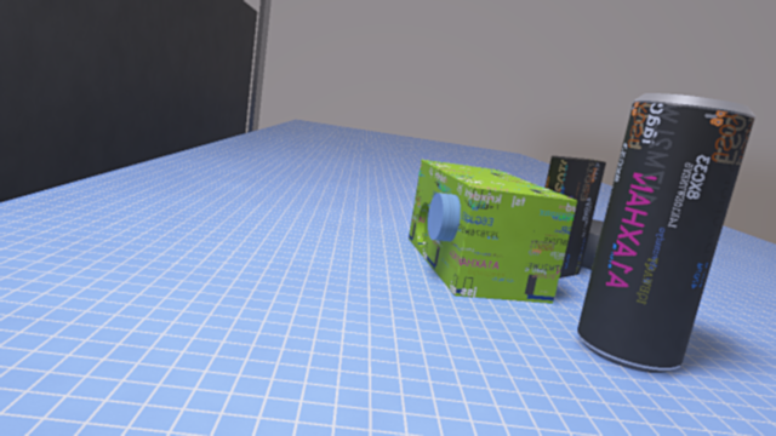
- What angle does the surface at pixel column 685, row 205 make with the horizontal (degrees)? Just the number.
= 90
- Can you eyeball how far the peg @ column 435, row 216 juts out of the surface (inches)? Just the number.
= 0.5
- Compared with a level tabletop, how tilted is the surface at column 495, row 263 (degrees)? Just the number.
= 90
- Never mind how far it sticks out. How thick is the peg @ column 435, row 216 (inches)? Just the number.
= 1.2
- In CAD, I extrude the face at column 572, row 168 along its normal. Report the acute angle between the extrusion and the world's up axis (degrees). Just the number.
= 90
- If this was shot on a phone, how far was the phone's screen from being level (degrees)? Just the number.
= 78
